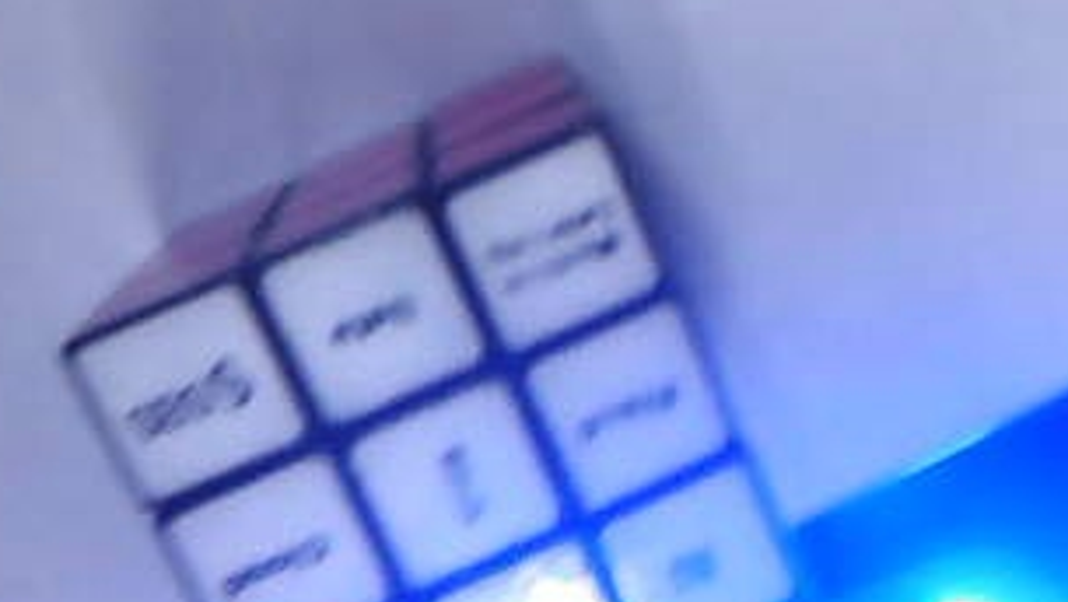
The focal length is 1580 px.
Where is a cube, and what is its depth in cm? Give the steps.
Position in the image: (281, 565)
Edge pixels: (200, 597), (363, 523)
Span in pixels = sqrt((363 - 200)^2 + (597 - 523)^2) = 179 px
Real span: about 1.8 cm
Distance from the camera = focal length * real span / span in pixels = 1580 * 1.8 / 179 = 15.9 cm
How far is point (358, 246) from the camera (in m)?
0.158
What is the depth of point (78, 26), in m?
0.206
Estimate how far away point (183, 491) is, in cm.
16.0
